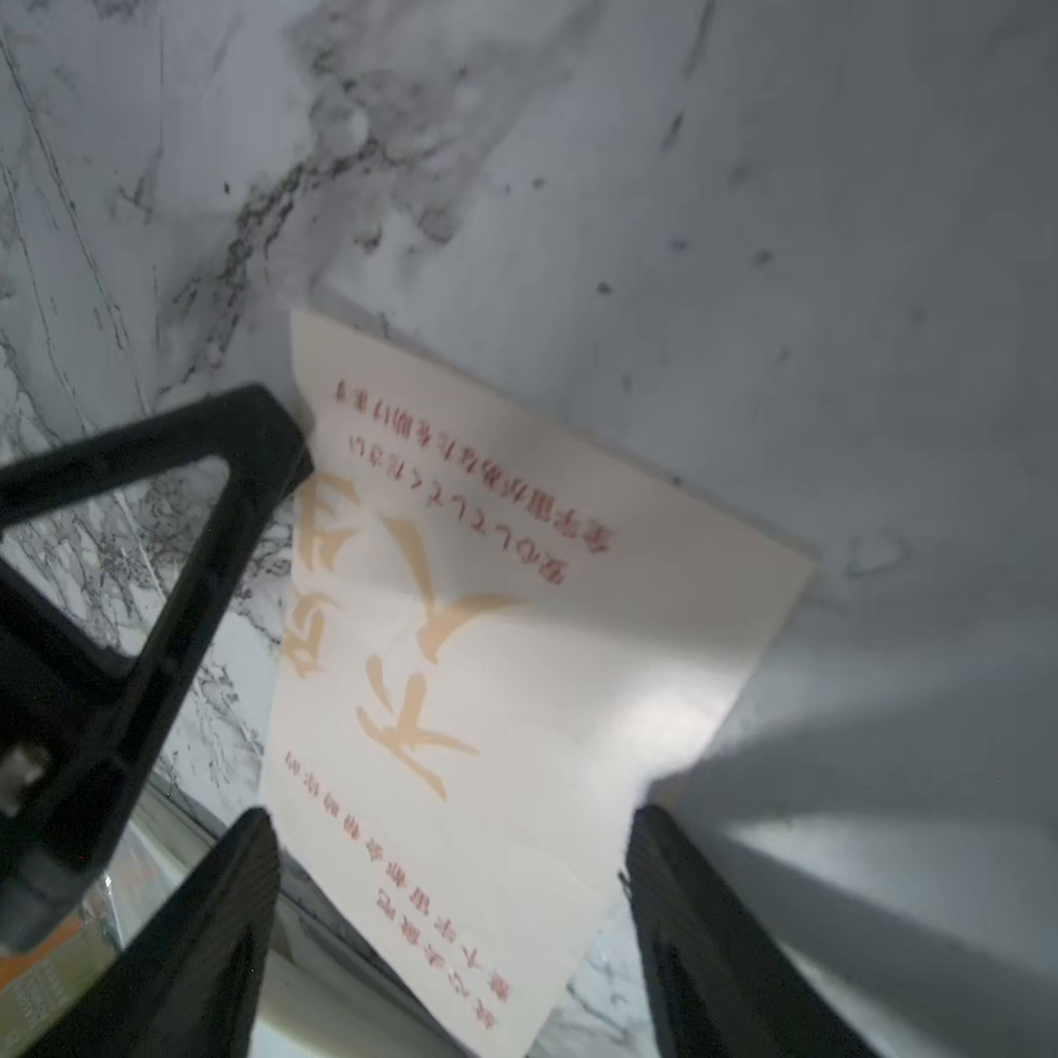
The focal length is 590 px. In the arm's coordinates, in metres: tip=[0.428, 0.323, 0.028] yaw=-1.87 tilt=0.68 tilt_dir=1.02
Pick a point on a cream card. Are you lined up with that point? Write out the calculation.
Cream card: pixel (536, 614)
Where the gripper would land if it went straight down: (527, 780)
Error right in the image ≈ 0.000 m
Error up in the image ≈ 0.033 m
Image right, in the arm's axes = (cos(yaw), sin(yaw)) = (cos(-1.87), sin(-1.87)) = (-0.295, -0.956)
Image up, in the arm's axes = (-sin(yaw), cos(yaw)) = (0.956, -0.295)
Move = error right × image right + error up × image up = 0.000 × (-0.295, -0.956) + 0.033 × (0.956, -0.295) = (0.032, -0.010) m
New position = tip + move = (0.428, 0.323) + (0.032, -0.010) = (0.460, 0.313) m
Length of the move = √(0.032² + (-0.010)²) = 0.034 m
Lined up (within 0.02 m)? 0.034 ≥ 0.02, so no
